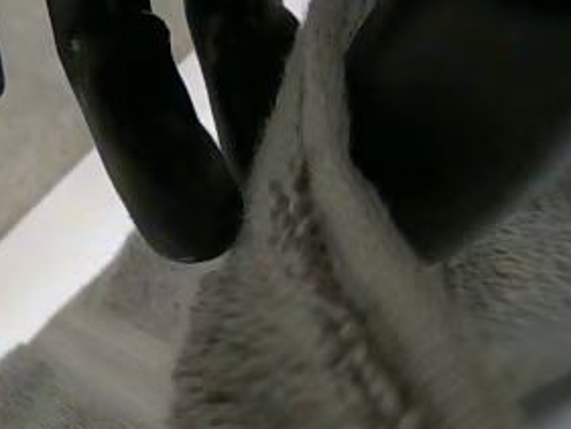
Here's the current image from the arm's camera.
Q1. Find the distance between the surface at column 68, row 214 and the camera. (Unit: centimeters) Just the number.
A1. 60.2

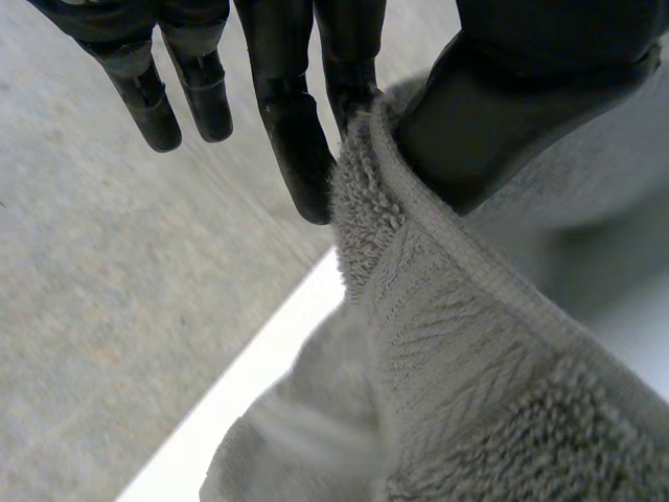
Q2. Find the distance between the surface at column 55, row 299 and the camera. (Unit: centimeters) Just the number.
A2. 54.3

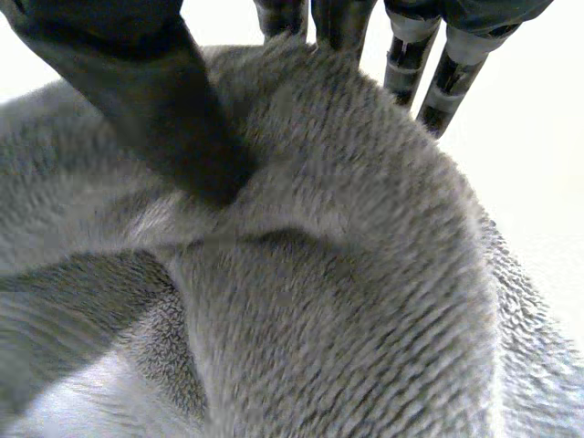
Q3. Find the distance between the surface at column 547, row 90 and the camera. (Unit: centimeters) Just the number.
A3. 56.7

